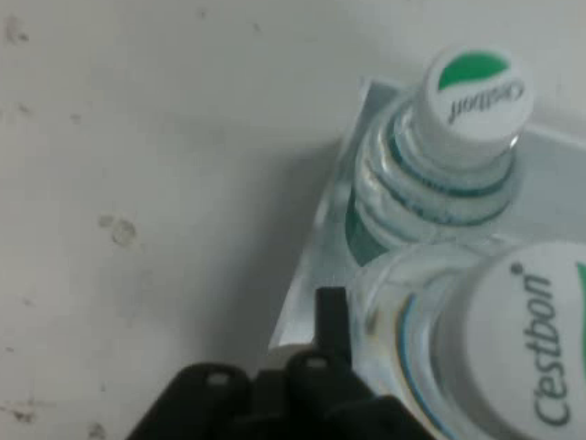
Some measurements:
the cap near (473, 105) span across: 1.2 inches
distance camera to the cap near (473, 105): 9.3 inches
